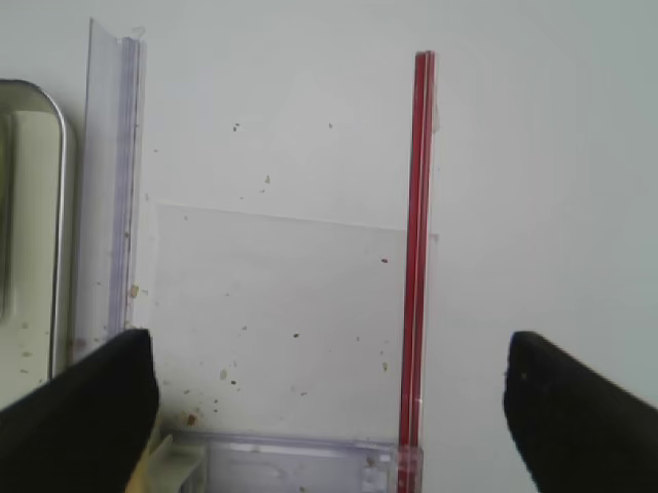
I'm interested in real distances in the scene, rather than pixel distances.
dist the point at <152, 421> to the point at <245, 87> = 0.21 meters.
dist the point at <283, 432> to the point at <589, 134> = 0.23 meters.
dist the point at <267, 217> to the point at <123, 194> = 0.08 meters.
the point at <245, 87> distance to camera = 0.28 meters.
camera-to-point at <286, 438> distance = 0.28 meters.
distance from camera to the point at <152, 421> = 0.12 meters.
